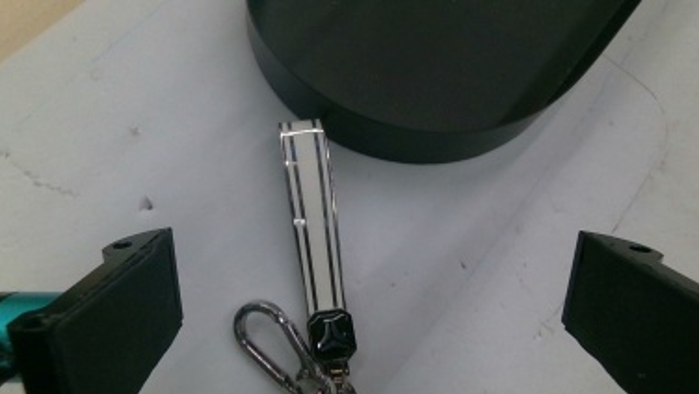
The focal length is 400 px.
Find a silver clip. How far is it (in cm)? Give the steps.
Pixel: (309, 372)
Opposite edges: (241, 308), (322, 392)
Size in pixels = √((322 − 241)² + (392 − 308)²) = 117 px
Real size ≈ 4.1 cm
Depth = focal length × real size ÷ size in pixels = 400 × 4.1 ÷ 117 = 14.0 cm
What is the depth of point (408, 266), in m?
0.158
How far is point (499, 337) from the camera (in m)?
0.153
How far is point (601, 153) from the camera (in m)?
0.177
